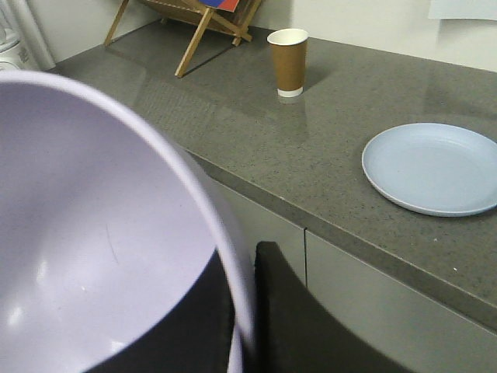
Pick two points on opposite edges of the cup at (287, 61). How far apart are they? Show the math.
True span: about 15.0 cm
Opposite edges: (287, 29), (287, 96)
Span in the image = 96 - 29 = 67 px
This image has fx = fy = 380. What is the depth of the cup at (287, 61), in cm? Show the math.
Distance from the camera = focal length * true span / span in the image = 380 * 15.0 / 67 = 85.1 cm
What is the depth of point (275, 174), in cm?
69.6
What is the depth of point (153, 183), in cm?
14.6
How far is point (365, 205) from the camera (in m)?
0.609
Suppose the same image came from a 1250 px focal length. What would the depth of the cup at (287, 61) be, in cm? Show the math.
Distance from the camera = focal length * true span / span in the image = 1250 * 15.0 / 67 = 279.9 cm
